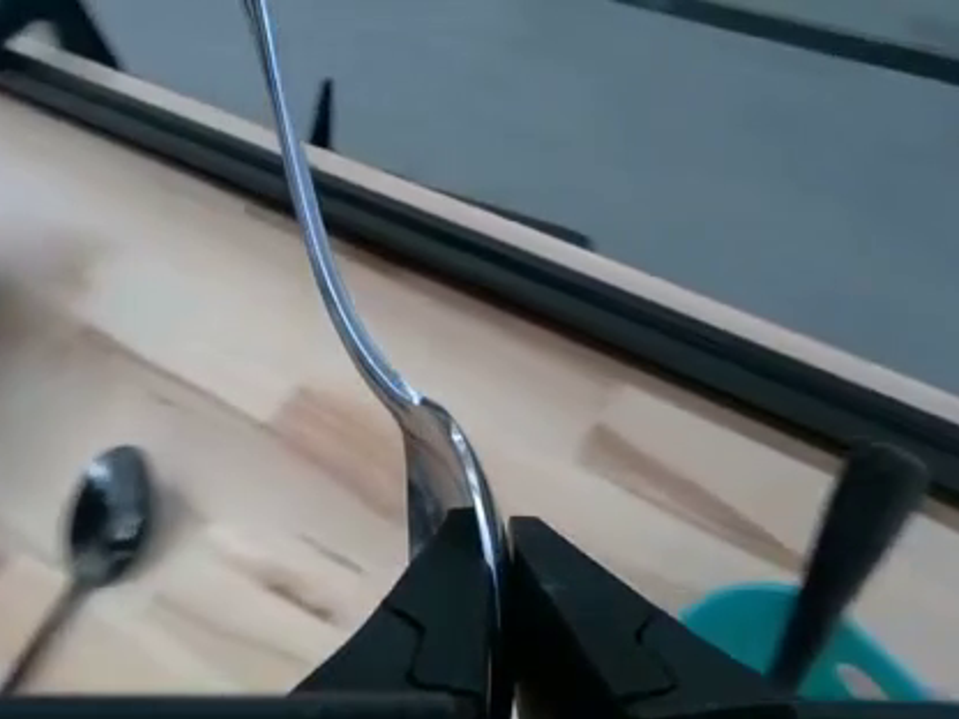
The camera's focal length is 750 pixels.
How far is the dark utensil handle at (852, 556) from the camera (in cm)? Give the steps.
Physical size ≈ 6.4 cm
Edge pixels: (805, 675), (896, 448)
Apparent size = √((896 - 805)² + (675 - 448)²) = 245 px
Distance from the camera = focal length · physical size / apparent size = 750 · 6.4 / 245 = 19.6 cm
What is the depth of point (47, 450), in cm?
32.1
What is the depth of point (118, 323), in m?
0.348
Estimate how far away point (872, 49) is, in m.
1.597
